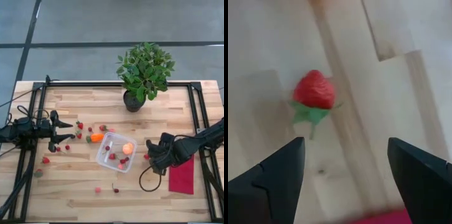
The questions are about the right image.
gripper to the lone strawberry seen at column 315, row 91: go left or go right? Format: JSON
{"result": "left"}
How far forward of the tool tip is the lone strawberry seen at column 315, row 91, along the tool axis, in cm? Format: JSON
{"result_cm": 4.0}
